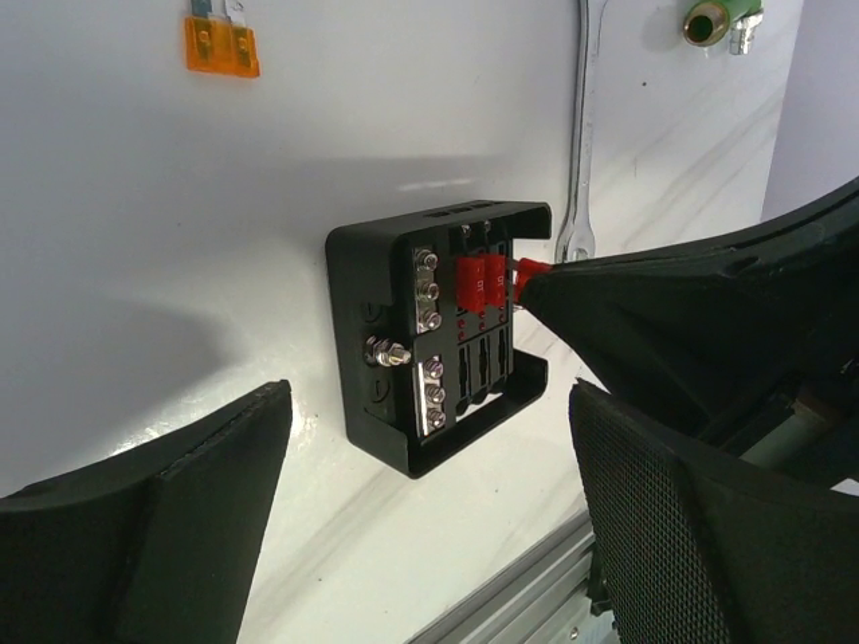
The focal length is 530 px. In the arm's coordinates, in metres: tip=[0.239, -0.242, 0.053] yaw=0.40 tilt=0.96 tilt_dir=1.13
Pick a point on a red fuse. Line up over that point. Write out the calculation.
Red fuse: pixel (470, 267)
Where the gripper would land: (311, 350)
Error right in the image ≈ 0.042 m
Error up in the image ≈ 0.027 m
Image right, in the arm's axes = (cos(yaw), sin(yaw)) = (cos(0.40), sin(0.40)) = (0.921, 0.389)
Image up, in the arm's axes = (-sin(yaw), cos(yaw)) = (-0.389, 0.921)
Move = error right · image right + error up · image up = 0.042 · (0.921, 0.389) + 0.027 · (-0.389, 0.921) = (0.028, 0.041) m
Goal = tip + move = (0.239, -0.242) + (0.028, 0.041) = (0.267, -0.201) m
Distance to move = √(0.028² + 0.041²) = 0.050 m
Lined up to begin with (within 0.02 m)? 0.050 ≥ 0.02, so no
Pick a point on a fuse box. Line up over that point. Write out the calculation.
Fuse box: pixel (434, 372)
Where the gripper would land: (311, 350)
Error right in the image ≈ 0.027 m
Error up in the image ≈ -0.007 m
Image right, in the arm's axes = (cos(yaw), sin(yaw)) = (cos(0.40), sin(0.40)) = (0.921, 0.389)
Image up, in the arm's axes = (-sin(yaw), cos(yaw)) = (-0.389, 0.921)
Move = error right · image right + error up · image up = 0.027 · (0.921, 0.389) + (-0.007) · (-0.389, 0.921) = (0.028, 0.004) m
Goal = tip + move = (0.239, -0.242) + (0.028, 0.004) = (0.267, -0.238) m
Distance to move = √(0.028² + 0.004²) = 0.028 m
Lined up to begin with (within 0.02 m)? 0.028 ≥ 0.02, so no
